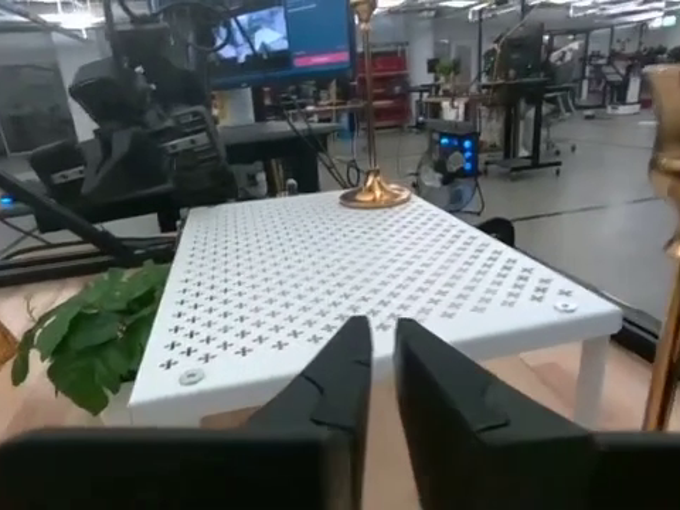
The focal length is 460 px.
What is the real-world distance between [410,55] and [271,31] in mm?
3785

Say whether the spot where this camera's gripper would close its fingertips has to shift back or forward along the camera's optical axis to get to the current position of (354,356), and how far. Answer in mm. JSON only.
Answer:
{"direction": "back", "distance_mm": 28}

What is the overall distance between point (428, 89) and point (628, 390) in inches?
182.32

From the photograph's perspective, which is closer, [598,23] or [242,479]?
[242,479]

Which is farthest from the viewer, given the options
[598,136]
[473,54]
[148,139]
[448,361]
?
[598,136]

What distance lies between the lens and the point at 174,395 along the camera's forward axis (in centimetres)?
17.5

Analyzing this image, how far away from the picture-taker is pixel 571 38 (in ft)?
15.787

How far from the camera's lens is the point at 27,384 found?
16.85 inches

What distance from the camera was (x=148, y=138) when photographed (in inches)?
16.61

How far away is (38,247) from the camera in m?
0.778

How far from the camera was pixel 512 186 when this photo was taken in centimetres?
468.3

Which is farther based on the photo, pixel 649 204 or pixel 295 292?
pixel 649 204

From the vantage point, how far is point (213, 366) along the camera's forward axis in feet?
0.627

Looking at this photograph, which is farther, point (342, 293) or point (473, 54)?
point (473, 54)

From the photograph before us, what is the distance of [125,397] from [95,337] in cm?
4.8

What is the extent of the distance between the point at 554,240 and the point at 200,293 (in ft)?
11.126

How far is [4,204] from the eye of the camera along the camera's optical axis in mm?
778

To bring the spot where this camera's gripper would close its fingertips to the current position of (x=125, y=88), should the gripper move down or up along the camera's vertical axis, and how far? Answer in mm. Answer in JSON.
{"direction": "up", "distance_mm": 173}

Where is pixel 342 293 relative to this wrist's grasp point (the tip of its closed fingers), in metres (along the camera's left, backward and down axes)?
(0.009, -0.140, 0.002)

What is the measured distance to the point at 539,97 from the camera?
4.674 m

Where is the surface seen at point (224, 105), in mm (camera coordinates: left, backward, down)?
(345, -1373, -446)

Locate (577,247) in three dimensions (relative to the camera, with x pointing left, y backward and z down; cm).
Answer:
(-160.6, -311.1, -5.3)

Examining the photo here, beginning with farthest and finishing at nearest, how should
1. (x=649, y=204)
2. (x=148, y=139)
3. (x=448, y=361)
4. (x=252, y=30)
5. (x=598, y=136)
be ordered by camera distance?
1. (x=598, y=136)
2. (x=649, y=204)
3. (x=252, y=30)
4. (x=148, y=139)
5. (x=448, y=361)

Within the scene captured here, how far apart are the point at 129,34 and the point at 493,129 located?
489.3 cm

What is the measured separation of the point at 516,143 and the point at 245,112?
4.166 m

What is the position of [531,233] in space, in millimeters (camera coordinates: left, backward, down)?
(-1432, -3435, -164)

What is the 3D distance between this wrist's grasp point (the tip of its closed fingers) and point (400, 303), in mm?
126
